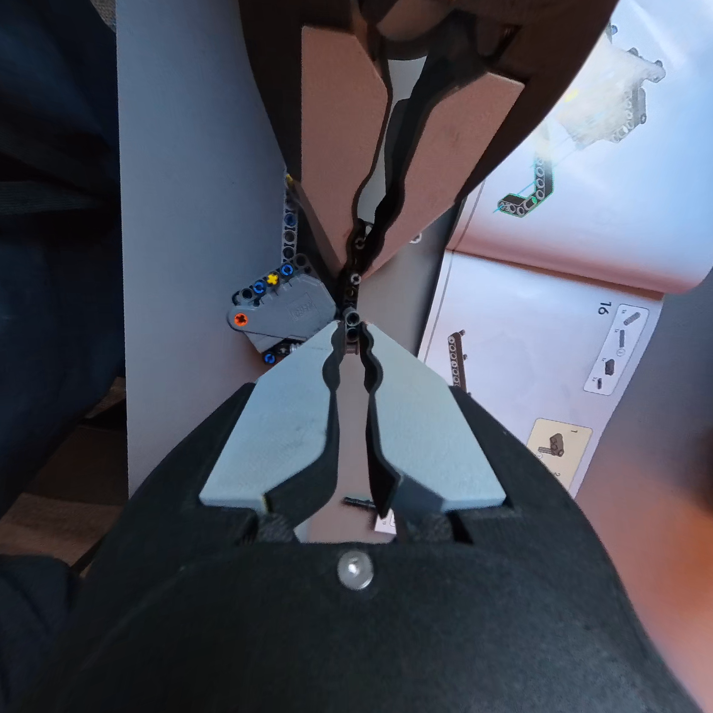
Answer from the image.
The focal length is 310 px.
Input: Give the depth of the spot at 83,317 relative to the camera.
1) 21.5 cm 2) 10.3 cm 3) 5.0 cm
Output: 1
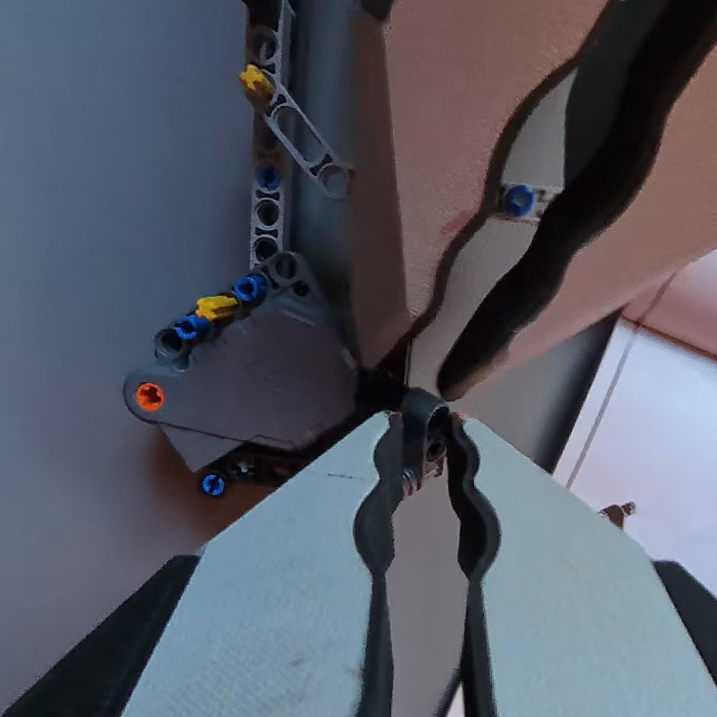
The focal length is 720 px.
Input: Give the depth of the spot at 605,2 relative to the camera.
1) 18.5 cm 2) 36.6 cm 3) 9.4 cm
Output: 3
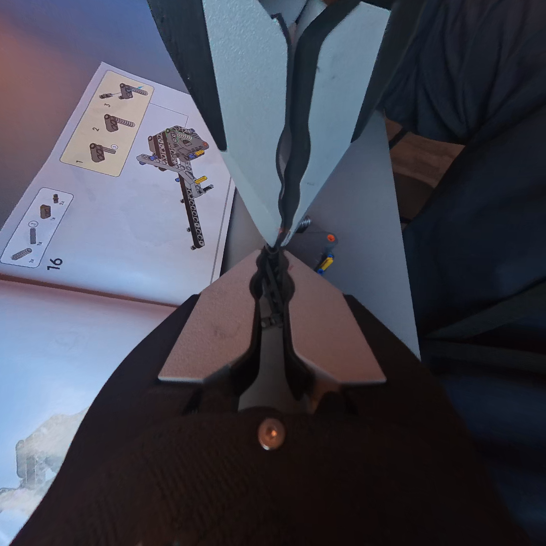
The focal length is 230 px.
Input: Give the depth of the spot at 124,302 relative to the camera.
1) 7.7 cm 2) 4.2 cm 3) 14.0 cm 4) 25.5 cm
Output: 3
